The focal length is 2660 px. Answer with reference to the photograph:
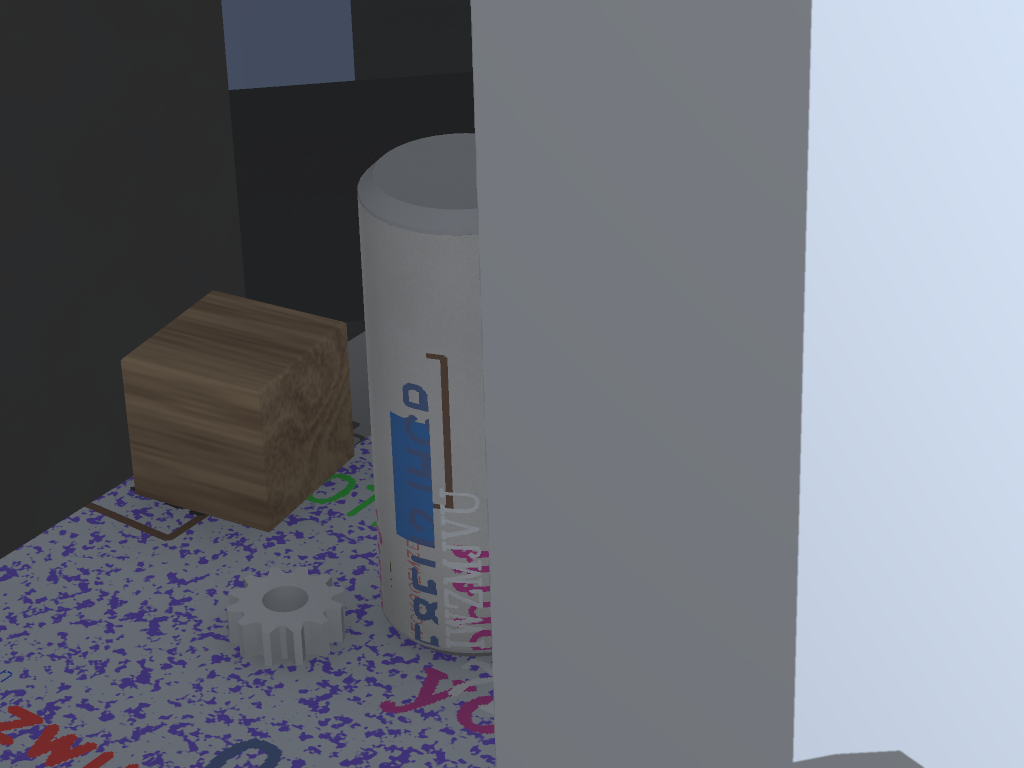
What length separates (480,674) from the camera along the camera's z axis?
0.71 meters

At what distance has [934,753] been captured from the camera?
53.1 cm

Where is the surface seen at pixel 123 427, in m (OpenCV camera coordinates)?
(-0.197, 0.022, 1.351)

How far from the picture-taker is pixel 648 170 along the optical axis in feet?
1.64

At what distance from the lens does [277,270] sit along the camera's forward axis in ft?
6.13

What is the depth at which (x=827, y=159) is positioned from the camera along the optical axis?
48.0 centimetres

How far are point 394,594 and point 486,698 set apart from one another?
0.04 meters

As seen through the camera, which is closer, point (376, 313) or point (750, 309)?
point (750, 309)

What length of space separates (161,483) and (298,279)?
3.528 ft

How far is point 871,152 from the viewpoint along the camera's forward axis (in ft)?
1.56

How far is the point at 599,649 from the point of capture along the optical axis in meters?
0.56

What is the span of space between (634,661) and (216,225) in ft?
2.75

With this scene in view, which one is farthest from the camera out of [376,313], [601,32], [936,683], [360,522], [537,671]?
[360,522]

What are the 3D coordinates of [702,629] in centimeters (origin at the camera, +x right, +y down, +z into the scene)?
(3.9, 5.0, 54.4)

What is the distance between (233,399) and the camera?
2.479 ft

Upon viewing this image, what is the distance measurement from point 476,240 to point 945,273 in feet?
0.63

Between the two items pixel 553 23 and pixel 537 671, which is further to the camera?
pixel 537 671
